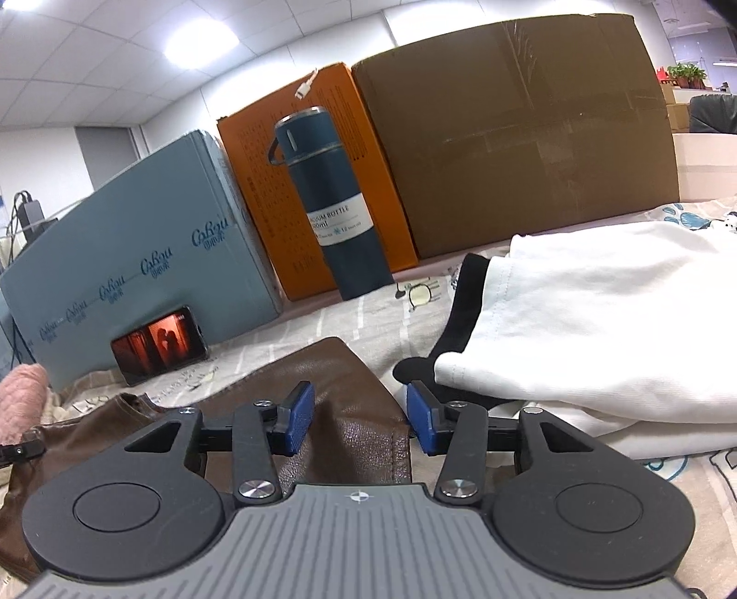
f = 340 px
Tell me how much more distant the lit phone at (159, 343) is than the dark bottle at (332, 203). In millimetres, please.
Something like 64 millimeters.

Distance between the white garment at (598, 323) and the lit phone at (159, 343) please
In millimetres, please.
Approximately 470 millimeters.

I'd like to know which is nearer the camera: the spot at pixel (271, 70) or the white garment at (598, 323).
The white garment at (598, 323), by the look of it.

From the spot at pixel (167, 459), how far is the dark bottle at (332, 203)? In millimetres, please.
315 millimeters

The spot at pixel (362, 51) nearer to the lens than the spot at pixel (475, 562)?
no

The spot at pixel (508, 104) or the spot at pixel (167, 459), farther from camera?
The spot at pixel (508, 104).

